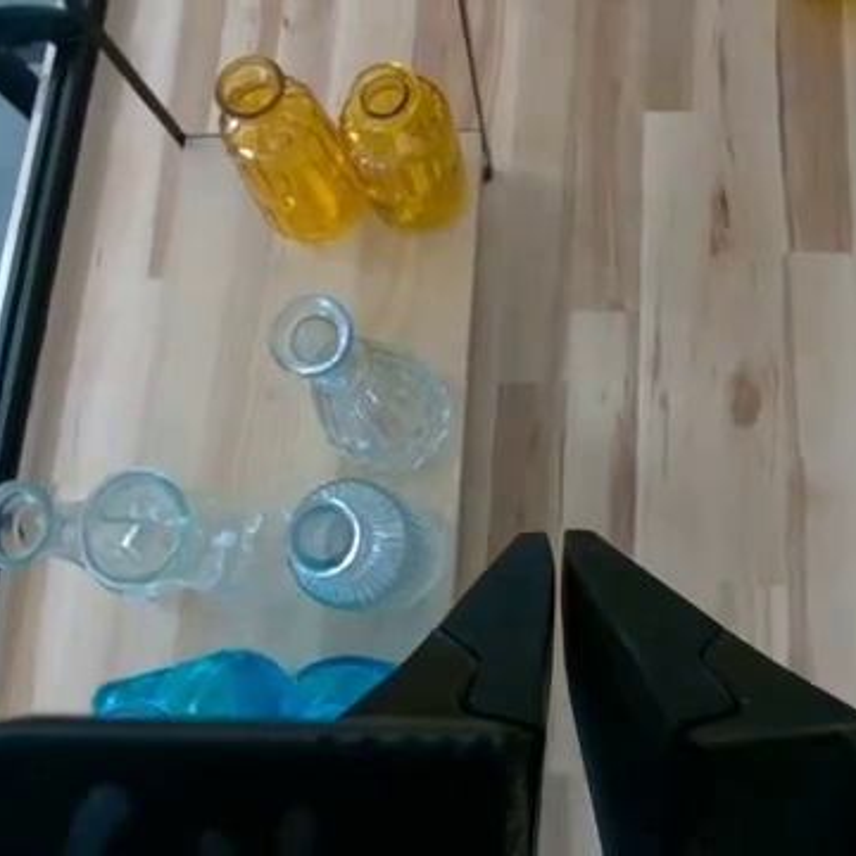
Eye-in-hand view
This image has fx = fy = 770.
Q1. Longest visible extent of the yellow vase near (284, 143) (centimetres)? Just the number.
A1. 11.4

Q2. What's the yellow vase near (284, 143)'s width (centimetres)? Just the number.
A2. 5.5

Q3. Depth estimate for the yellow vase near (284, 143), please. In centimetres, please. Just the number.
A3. 39.1

